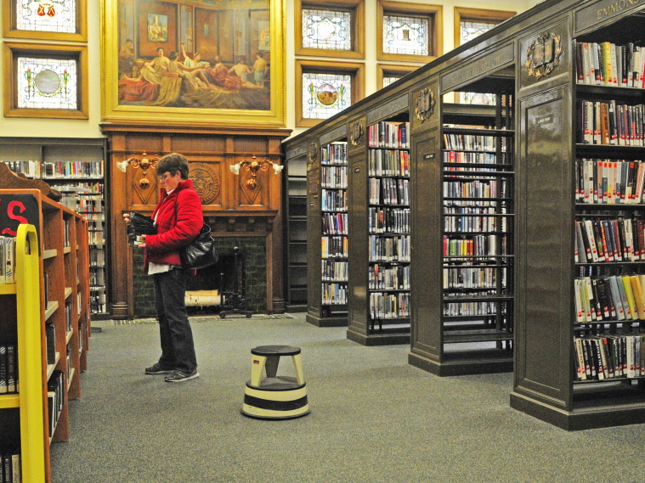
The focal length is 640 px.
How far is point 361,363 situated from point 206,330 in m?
2.84

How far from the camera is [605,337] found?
159 inches

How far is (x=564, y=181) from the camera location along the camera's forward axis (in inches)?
153

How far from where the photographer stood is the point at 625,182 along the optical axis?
4.11 meters

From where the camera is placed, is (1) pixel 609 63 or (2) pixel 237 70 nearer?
(1) pixel 609 63

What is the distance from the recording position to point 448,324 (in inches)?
288

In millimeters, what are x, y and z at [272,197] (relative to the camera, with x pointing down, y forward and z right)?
(-696, 10096, -790)

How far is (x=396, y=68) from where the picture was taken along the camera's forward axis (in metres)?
11.1

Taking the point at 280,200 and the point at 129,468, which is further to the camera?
the point at 280,200

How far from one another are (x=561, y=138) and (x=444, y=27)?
8033 mm

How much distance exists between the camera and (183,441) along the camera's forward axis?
361cm

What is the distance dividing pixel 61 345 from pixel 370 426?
1851 mm

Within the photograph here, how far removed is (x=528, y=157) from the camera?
4240mm

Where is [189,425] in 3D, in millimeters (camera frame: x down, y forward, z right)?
(1122, 3918, -813)

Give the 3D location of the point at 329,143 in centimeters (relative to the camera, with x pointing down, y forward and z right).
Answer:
(-125, 815, 9)

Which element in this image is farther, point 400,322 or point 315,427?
point 400,322

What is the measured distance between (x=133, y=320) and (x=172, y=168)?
16.4 ft

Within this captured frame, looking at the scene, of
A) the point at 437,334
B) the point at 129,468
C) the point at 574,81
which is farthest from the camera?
the point at 437,334

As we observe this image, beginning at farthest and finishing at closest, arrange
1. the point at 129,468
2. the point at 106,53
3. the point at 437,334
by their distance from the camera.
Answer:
the point at 106,53 > the point at 437,334 > the point at 129,468

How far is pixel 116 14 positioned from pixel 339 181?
4.28 meters

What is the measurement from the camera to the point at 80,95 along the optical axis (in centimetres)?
982

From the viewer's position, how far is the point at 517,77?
14.3 feet

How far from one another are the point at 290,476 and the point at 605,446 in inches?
69.0
